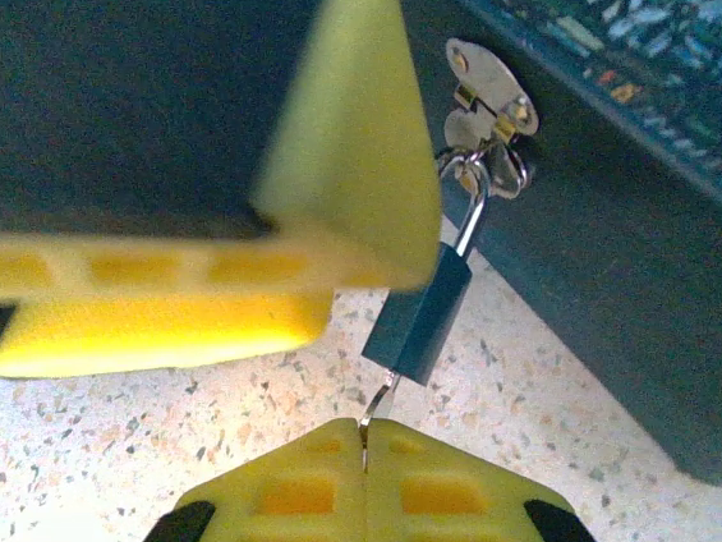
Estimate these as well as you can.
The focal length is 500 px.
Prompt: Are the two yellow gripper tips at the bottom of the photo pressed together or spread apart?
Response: Pressed together

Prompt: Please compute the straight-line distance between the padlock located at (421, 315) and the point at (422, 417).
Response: 1.7 inches

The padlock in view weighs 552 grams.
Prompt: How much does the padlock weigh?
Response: 552 grams

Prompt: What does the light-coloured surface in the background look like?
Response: It is a pale, off-white surface speckled with small brown and grey flecks.

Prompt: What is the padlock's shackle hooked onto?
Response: The shackle is hooked onto a shiny metal latch on a dark object.

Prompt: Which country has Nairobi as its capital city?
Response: Kenya

